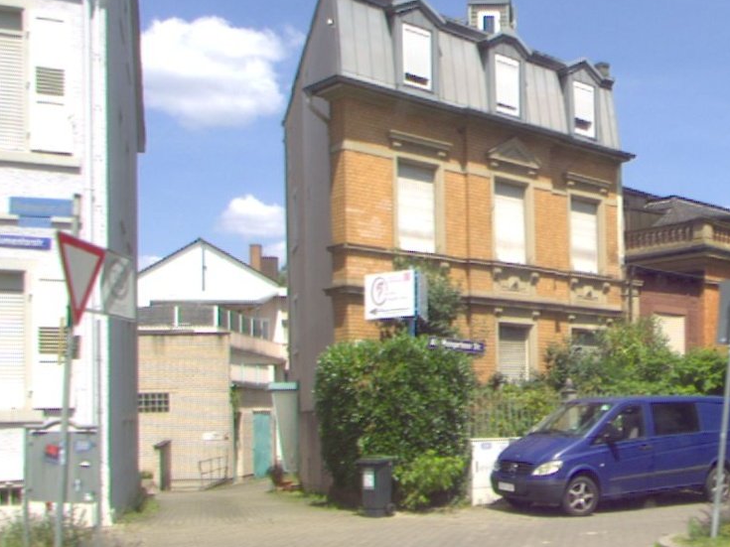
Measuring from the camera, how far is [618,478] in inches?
602

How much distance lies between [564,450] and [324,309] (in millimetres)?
9339

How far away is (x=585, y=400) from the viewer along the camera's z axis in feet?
62.5

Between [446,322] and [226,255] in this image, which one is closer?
[446,322]

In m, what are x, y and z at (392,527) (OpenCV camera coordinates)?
(0.38, 3.46, 13.81)

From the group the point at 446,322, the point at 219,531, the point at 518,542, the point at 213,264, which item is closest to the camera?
the point at 518,542

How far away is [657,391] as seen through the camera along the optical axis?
18.9 meters

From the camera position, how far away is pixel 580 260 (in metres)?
24.3

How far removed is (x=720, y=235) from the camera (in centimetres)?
2733

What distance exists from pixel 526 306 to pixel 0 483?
38.7 ft

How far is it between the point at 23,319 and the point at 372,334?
7.00m

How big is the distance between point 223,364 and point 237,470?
14.2 feet

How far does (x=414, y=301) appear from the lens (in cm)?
1707

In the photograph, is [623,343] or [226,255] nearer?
[623,343]

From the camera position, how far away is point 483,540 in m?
12.2

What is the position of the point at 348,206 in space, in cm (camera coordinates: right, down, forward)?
(-27, -126, 2042)

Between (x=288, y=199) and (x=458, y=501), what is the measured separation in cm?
1701

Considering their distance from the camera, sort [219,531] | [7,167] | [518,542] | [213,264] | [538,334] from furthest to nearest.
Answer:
[213,264]
[538,334]
[7,167]
[219,531]
[518,542]

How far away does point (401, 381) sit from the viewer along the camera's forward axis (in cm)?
1617

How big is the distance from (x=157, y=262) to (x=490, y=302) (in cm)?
5428

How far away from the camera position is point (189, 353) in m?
39.9

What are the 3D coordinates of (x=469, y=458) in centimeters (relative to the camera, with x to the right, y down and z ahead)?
(176, 304, 1668)

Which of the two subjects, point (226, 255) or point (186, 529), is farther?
point (226, 255)
